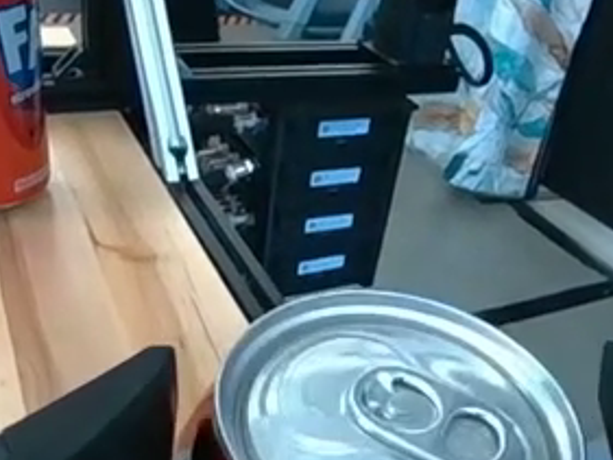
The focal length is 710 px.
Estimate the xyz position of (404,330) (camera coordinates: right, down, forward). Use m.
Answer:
(0.017, 0.017, 0.120)

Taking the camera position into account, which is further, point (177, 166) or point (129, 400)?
point (177, 166)

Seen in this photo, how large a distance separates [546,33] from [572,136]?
15.00 inches

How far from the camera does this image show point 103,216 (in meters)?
0.373

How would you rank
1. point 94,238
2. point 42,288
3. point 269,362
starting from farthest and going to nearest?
1. point 94,238
2. point 42,288
3. point 269,362

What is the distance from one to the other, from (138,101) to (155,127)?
0.172 ft

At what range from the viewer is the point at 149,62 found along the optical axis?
0.423 meters

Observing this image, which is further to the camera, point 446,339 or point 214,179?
point 214,179

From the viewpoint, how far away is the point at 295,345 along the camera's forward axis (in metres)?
0.114

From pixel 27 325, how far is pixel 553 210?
2227 mm

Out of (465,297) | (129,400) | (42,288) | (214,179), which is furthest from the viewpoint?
(465,297)

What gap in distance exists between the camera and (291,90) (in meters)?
0.534

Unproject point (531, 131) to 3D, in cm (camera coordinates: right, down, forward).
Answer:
(70.9, -30.8, 222.3)

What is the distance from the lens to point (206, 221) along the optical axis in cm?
38.2

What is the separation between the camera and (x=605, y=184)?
218.9 cm

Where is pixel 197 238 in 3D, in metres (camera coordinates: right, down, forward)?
(-0.057, 0.005, 0.370)

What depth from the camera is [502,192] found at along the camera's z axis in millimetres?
2330

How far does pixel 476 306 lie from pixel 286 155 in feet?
4.557

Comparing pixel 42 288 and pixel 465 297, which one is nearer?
pixel 42 288

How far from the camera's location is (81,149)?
1.430 ft

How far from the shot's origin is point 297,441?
10.0cm

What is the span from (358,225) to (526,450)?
0.519 meters
